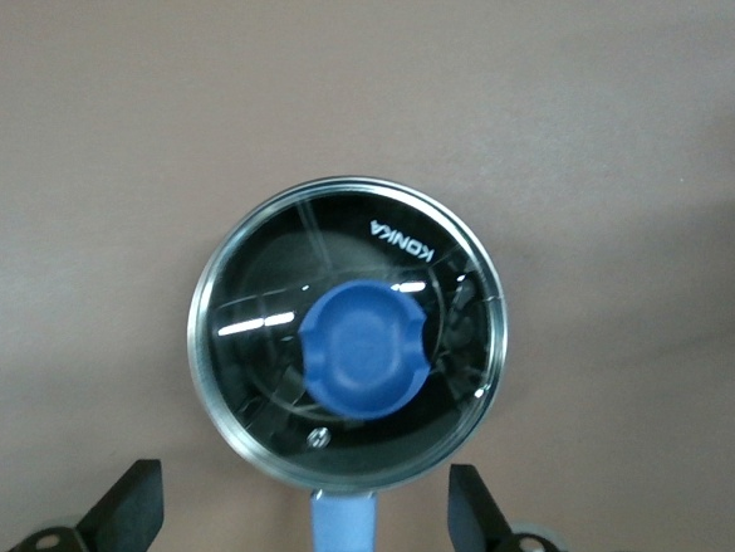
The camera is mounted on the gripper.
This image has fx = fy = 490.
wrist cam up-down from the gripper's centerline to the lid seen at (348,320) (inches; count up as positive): 2.0
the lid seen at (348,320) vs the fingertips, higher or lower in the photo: higher
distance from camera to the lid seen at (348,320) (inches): 8.6
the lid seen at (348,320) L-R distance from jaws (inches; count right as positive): 0.6
